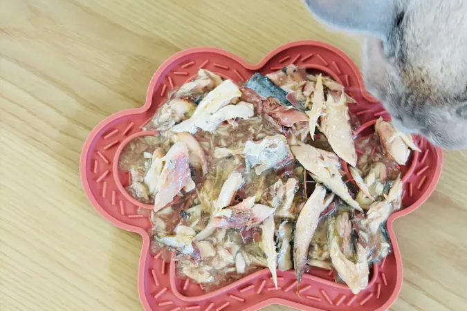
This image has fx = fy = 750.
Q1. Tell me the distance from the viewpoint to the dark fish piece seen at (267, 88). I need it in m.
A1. About 0.401 m.

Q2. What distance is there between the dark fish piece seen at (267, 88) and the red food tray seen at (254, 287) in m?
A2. About 0.112 m.

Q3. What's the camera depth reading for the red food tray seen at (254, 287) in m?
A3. About 0.422 m.

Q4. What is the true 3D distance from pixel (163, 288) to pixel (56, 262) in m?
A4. About 0.065 m.

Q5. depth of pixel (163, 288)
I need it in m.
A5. About 0.424 m.

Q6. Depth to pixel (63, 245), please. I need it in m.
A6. About 0.434 m.

